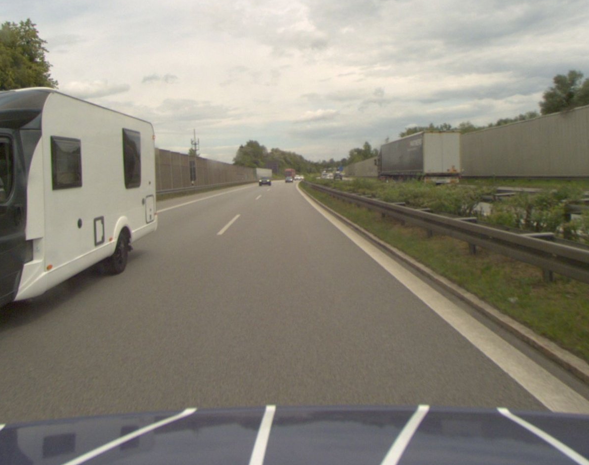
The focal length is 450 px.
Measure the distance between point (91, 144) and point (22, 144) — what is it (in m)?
1.50

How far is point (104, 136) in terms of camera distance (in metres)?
6.38

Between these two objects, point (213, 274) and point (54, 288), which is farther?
point (213, 274)

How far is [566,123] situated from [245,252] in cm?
2595

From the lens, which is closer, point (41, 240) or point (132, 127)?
point (41, 240)

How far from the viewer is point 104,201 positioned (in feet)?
21.1

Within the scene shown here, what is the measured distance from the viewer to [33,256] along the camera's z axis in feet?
15.5

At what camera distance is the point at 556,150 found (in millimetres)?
28973

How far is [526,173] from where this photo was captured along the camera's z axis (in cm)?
3292

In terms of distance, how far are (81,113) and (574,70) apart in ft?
283

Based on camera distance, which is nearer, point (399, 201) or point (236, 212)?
point (399, 201)

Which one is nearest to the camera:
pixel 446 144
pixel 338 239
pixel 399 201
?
pixel 338 239

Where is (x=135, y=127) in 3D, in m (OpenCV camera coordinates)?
(-2.86, -1.89, 7.78)

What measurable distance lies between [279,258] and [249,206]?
14.8 meters

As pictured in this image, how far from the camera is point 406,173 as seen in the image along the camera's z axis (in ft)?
119

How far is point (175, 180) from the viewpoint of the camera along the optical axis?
142 ft

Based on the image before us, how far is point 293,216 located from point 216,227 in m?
4.00

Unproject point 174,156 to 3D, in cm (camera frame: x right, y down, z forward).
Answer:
(-1193, -753, 4324)

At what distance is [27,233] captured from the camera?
461cm

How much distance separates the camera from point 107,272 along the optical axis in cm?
694

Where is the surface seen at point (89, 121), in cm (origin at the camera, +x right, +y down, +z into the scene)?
(-278, -151, 584)

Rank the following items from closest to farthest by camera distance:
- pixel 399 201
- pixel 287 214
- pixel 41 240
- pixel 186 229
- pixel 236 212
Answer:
pixel 41 240, pixel 399 201, pixel 186 229, pixel 287 214, pixel 236 212

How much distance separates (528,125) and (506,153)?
3.81 metres
